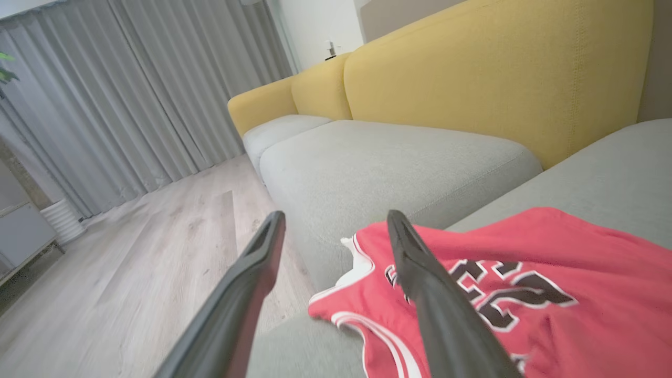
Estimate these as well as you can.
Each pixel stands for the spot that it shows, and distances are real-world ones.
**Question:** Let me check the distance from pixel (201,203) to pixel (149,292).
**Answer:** About 1.00 meters

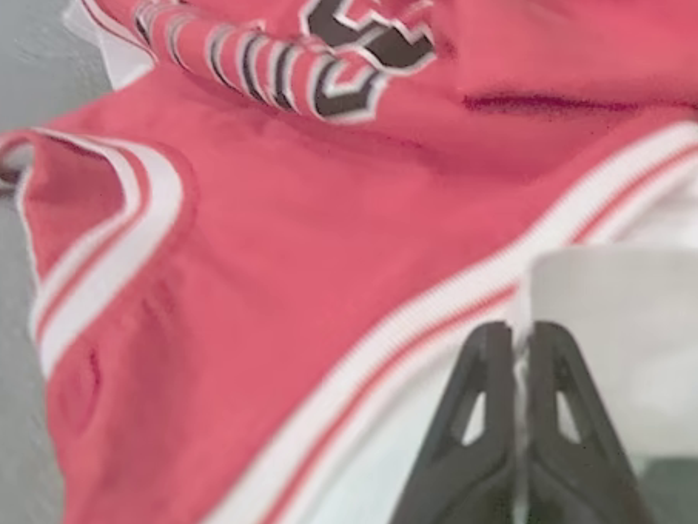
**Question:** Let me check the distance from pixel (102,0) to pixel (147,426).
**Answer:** About 0.24 meters

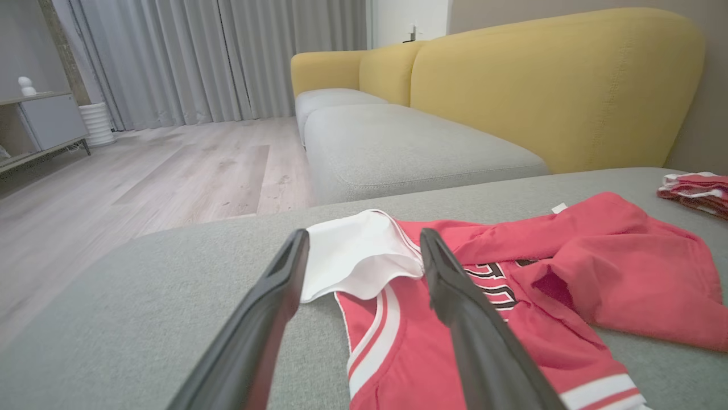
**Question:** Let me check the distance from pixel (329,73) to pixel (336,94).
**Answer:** About 0.71 meters

